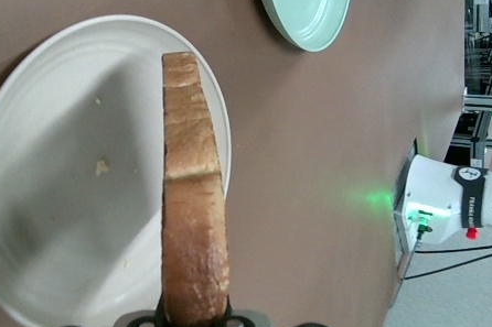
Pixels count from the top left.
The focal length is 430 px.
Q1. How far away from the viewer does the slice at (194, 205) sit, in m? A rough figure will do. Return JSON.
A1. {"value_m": 0.11}

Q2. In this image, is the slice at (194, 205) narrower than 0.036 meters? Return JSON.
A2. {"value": true}

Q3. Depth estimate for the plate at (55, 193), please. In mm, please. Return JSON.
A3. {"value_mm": 243}

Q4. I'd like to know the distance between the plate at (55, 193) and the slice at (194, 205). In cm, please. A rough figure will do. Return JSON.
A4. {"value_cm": 16}

